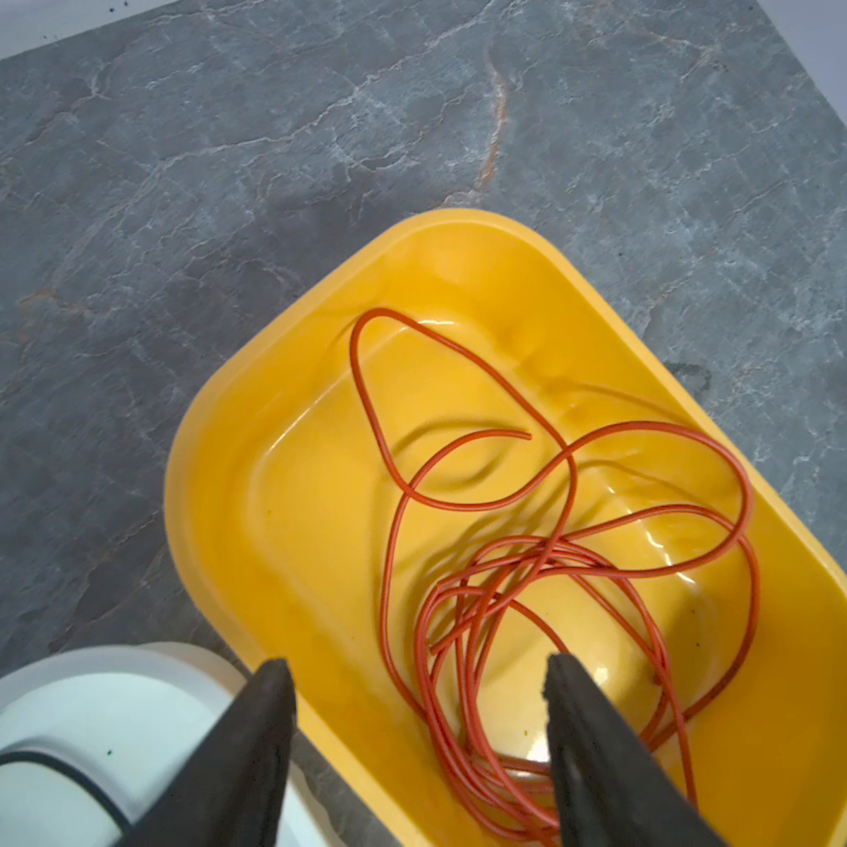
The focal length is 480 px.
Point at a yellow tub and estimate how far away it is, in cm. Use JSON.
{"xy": [193, 469], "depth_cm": 13.9}
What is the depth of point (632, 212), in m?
0.273
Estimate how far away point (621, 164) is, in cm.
27.8
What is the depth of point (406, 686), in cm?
19.5
